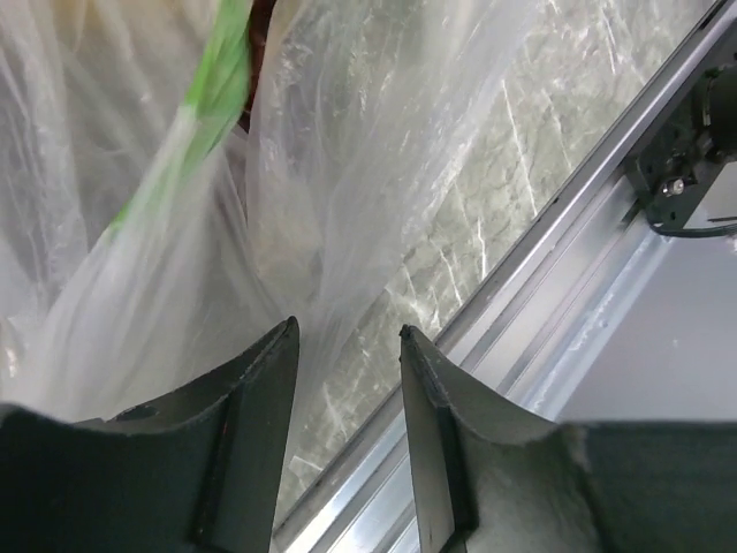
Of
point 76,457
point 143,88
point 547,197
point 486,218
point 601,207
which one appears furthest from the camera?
point 601,207

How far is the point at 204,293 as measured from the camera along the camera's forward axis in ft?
0.600

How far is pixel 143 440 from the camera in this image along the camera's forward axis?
49mm

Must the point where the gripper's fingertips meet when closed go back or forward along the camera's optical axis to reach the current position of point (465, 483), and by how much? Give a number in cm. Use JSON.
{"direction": "back", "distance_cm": 9.2}

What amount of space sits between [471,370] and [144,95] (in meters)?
0.200

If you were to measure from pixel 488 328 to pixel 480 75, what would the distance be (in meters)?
0.138

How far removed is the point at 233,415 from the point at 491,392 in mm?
53

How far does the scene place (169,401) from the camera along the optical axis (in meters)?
0.083

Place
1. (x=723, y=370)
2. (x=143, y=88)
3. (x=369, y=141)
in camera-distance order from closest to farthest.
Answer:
(x=143, y=88)
(x=369, y=141)
(x=723, y=370)

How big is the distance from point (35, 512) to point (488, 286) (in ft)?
0.763

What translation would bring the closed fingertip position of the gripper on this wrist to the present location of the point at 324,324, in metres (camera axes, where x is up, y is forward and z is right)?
(-0.003, 0.056, -0.013)

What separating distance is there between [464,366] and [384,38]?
0.560 feet

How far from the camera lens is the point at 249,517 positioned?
0.096 m

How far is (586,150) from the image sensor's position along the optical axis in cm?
28.2

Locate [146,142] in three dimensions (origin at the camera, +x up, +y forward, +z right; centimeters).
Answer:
(5.3, 17.1, -8.4)

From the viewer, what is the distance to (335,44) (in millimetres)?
203

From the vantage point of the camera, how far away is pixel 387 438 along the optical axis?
22.3 cm

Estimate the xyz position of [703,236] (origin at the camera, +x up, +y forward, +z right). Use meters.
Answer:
(0.033, 0.342, 0.258)

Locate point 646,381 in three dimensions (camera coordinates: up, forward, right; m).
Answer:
(-0.073, 0.317, 0.199)

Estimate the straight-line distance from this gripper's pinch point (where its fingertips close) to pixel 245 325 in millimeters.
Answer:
61

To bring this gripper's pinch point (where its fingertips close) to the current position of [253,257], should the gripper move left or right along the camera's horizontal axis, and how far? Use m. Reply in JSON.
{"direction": "left", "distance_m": 0.041}

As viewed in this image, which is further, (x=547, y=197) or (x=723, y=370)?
(x=723, y=370)

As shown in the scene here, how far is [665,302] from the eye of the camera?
323 mm

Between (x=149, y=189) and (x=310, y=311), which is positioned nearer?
(x=149, y=189)

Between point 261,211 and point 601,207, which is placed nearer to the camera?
point 261,211

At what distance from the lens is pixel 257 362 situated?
0.107 meters
